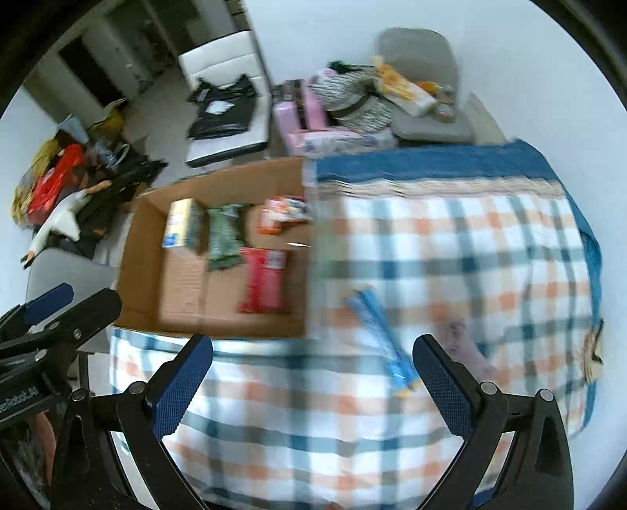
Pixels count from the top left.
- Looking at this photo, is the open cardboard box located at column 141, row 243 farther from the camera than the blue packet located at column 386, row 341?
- yes
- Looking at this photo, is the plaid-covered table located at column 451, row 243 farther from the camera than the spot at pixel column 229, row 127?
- no
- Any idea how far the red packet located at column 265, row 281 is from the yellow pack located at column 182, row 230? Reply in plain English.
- ~17.2 cm
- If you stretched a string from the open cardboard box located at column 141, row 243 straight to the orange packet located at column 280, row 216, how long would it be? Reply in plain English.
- Just about 27.6 cm.
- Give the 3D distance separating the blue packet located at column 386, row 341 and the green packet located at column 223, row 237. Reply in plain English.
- Around 29.7 cm, point to point.
